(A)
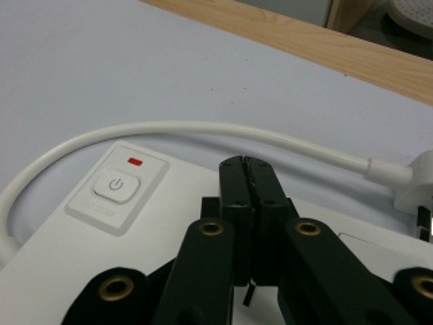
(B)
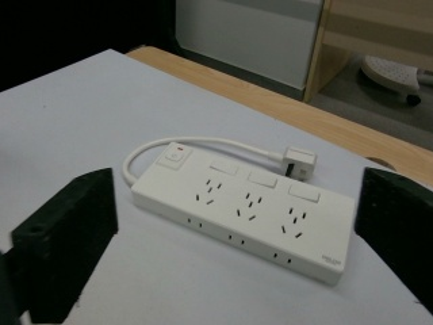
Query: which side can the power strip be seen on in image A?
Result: left
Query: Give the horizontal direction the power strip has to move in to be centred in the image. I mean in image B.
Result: left
